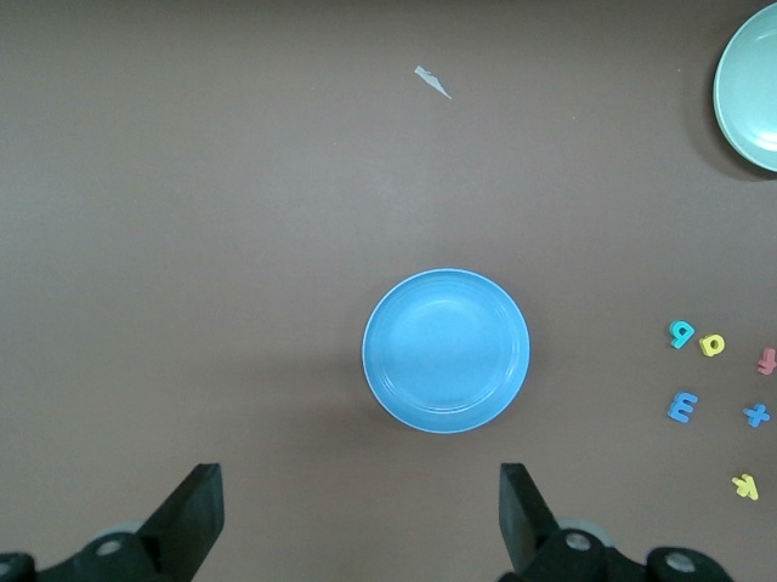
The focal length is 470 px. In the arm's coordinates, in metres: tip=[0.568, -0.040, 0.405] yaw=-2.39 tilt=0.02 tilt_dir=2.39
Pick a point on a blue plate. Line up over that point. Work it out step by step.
Blue plate: at (446, 334)
Going straight down, the gripper lands at: (383, 313)
Error right in the picture ≈ 0.075 m
Error up in the picture ≈ -0.029 m
Picture right, in the arm's axes = (cos(yaw), sin(yaw)) = (cos(-2.39), sin(-2.39)) = (-0.731, -0.683)
Picture up, in the arm's axes = (-sin(yaw), cos(yaw)) = (0.683, -0.731)
Move = error right × picture right + error up × picture up = 0.075 × (-0.731, -0.683) + (-0.029) × (0.683, -0.731) = (-0.075, -0.030) m
New position = tip + move = (0.568, -0.040) + (-0.075, -0.030) = (0.493, -0.070) m
Distance to move = √((-0.075)² + (-0.030)²) = 0.081 m
Lined up before the move (within 0.02 m)? 0.081 ≥ 0.02, so no
